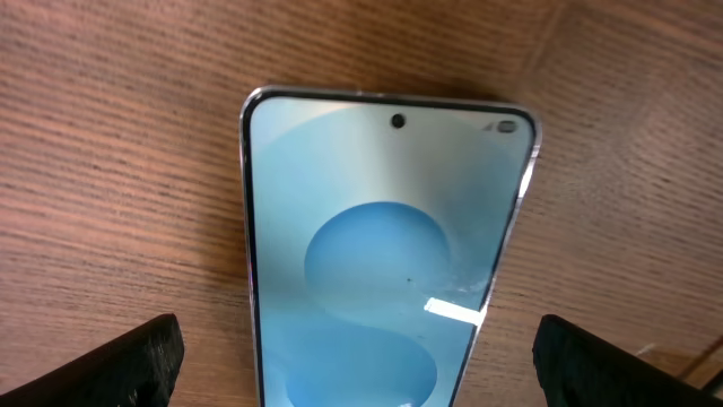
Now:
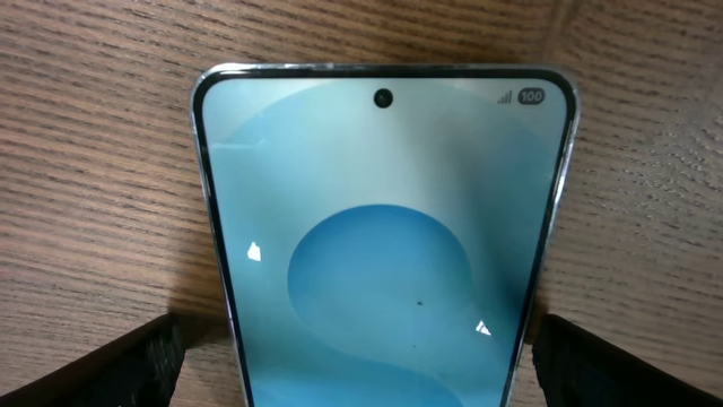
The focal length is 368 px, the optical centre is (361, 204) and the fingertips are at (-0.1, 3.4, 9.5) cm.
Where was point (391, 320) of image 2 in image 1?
[384, 293]
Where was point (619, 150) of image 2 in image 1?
[564, 167]
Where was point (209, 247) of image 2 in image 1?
[235, 231]
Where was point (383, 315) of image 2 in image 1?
[378, 289]
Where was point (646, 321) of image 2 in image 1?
[574, 295]
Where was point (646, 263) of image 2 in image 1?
[577, 252]
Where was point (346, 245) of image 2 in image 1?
[354, 233]
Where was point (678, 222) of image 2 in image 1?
[600, 221]
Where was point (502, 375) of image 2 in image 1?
[466, 338]
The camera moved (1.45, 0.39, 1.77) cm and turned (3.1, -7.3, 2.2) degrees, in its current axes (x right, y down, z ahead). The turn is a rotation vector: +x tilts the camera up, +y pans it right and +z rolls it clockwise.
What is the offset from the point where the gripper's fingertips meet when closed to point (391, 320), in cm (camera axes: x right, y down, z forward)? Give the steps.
In image 1: (384, 293)
Lens distortion: small
Without the rotation = (384, 293) rotated by (-3.1, 7.3, -2.2) degrees = (436, 314)
Disparity in x = 436 - 391 = 45 px
Pixels from centre = 436 - 361 = 75 px
Depth = (focal length * move right - pixels from centre * move ahead) / disparity = (368 * 1.45 - 75 * 1.77) / 45 = (533.6 - 132.75) / 45 = 400.85 / 45 = 8.9 cm
Right of the camera = (x - centre x) * depth / focal length = (391 - 361) * 8.9 / 368 = 0.7 cm
Down from the camera = (y - centre y) * depth / focal length = (320 - 204) * 8.9 / 368 = 2.8 cm
Offset = (right, down, depth) - fingertips = (0.7, 2.8, 8.9) - (-0.1, 3.4, 9.5) = (0.8, -0.6, -0.6) cm
Between the fingers? yes
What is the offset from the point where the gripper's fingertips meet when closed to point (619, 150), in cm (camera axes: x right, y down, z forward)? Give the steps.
In image 1: (564, 167)
Lens distortion: small
Without the rotation = (564, 167) rotated by (-3.1, 7.3, -2.2) degrees = (628, 175)
Disparity in y = 175 - 150 = 25 px
Pixels from centre = 175 - 204 = -29 px
Depth = (focal length * move down - pixels from centre * move ahead) / disparity = (368 * 0.39 - (-29) * 1.77) / 25 = (143.52 - (-51.33)) / 25 = 194.85 / 25 = 7.8 cm
Right of the camera = (x - centre x) * depth / focal length = (619 - 361) * 7.8 / 368 = 5.5 cm
Down from the camera = (y - centre y) * depth / focal length = (150 - 204) * 7.8 / 368 = -1.1 cm
Offset = (right, down, depth) - fingertips = (5.5, -1.1, 7.8) - (-0.1, 3.4, 9.5) = (5.6, -4.5, -1.7) cm
Between the fingers? no
